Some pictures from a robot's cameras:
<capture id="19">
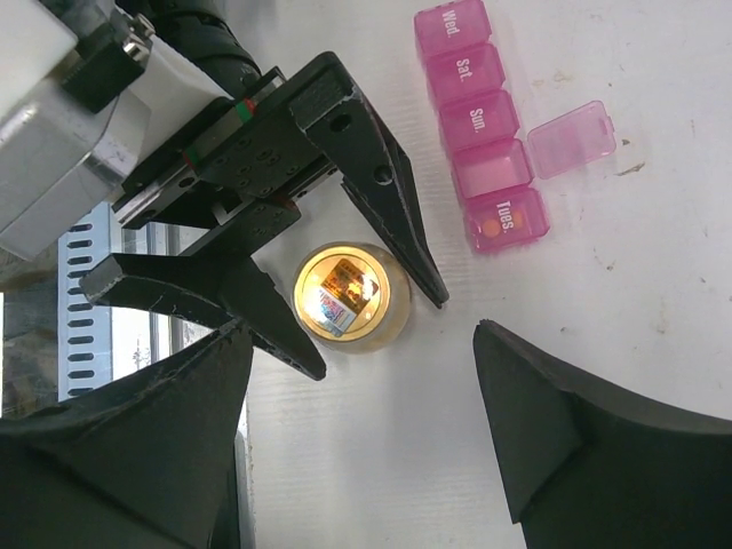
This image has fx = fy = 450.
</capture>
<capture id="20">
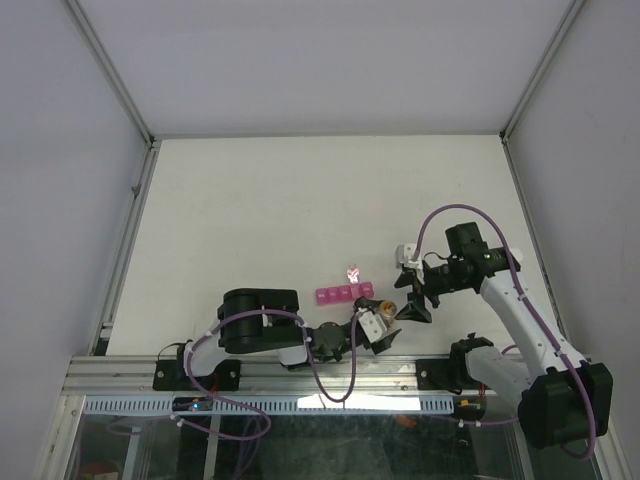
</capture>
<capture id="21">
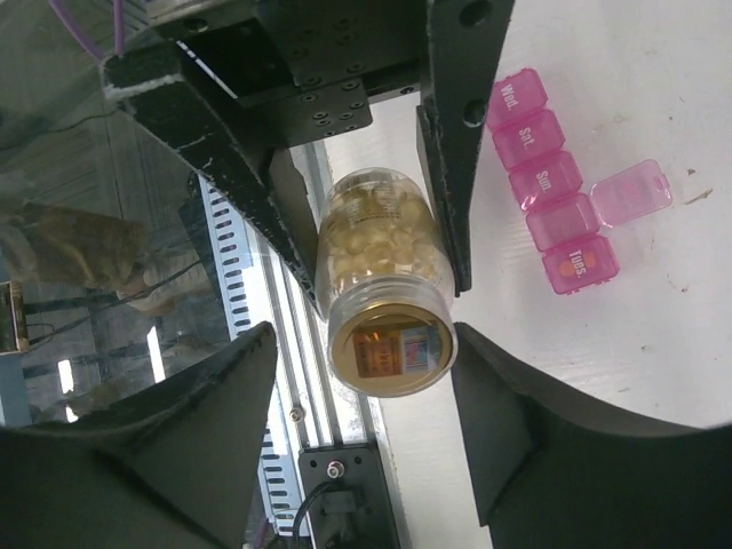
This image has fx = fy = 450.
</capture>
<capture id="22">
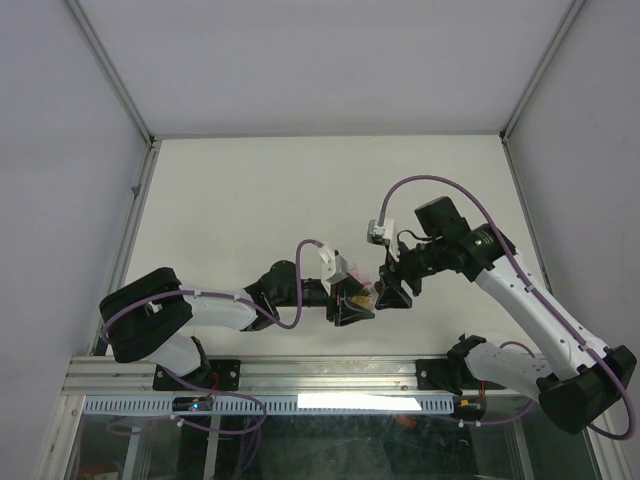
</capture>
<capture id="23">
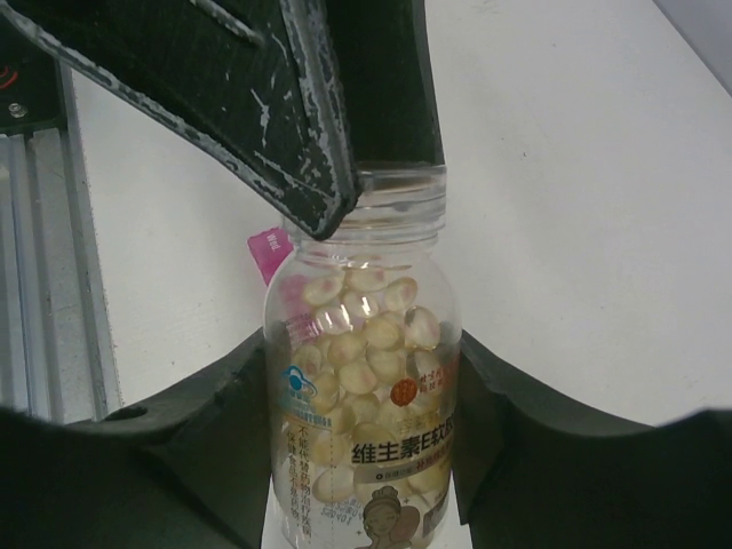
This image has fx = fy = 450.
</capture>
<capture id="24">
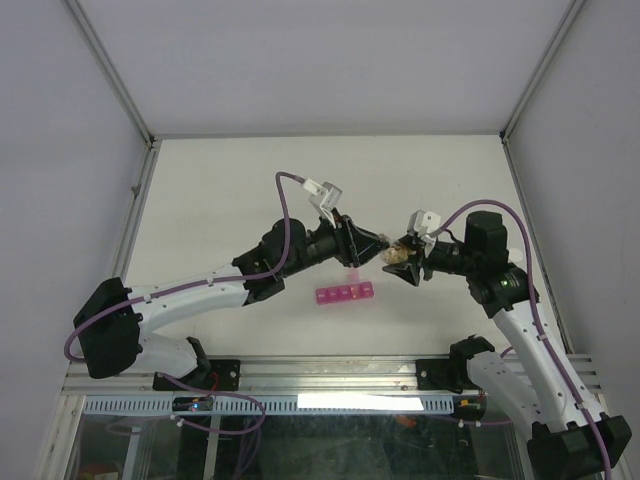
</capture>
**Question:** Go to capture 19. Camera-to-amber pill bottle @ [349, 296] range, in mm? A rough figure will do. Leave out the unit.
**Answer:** 165

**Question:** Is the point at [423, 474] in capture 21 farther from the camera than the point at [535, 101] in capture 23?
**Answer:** No

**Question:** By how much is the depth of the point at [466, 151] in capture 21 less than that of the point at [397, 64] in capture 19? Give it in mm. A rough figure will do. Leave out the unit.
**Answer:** 133

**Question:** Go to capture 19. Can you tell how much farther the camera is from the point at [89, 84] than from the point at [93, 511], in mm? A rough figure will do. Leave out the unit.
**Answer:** 27

